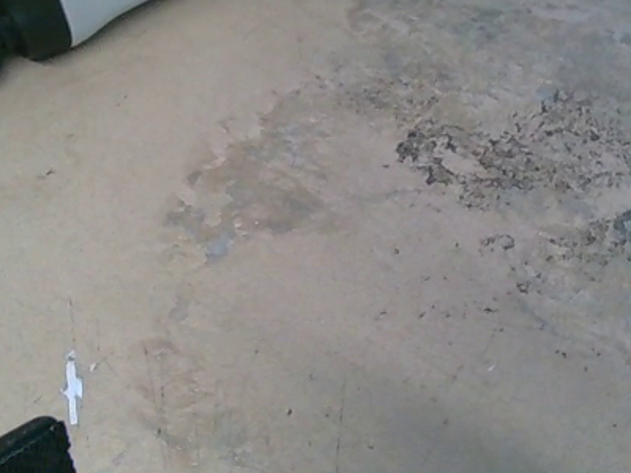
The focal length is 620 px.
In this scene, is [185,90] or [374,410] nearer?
[374,410]

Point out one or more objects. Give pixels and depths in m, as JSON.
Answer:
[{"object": "bare tabletop", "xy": [488, 338], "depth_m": 0.324}]

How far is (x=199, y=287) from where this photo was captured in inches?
13.29

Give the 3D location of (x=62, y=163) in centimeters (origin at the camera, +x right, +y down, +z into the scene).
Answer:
(-15.2, -4.4, 38.5)

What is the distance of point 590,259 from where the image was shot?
14.02 inches

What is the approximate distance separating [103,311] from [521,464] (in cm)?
22.3

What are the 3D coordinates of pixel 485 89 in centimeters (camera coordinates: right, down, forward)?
(12.2, -10.6, 43.8)

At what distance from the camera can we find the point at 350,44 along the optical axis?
0.460 metres

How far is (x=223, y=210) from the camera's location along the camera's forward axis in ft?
1.206

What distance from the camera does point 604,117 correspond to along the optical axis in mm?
427

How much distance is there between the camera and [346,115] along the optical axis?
0.417 m

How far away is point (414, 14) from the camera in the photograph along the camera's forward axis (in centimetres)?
48.5

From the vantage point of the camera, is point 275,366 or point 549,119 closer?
point 275,366

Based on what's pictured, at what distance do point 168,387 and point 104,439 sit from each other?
0.036 metres

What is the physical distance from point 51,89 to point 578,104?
36.4cm

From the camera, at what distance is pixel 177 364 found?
1.023 feet

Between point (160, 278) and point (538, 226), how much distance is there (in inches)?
8.80

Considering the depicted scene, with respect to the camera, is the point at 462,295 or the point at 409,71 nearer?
the point at 462,295
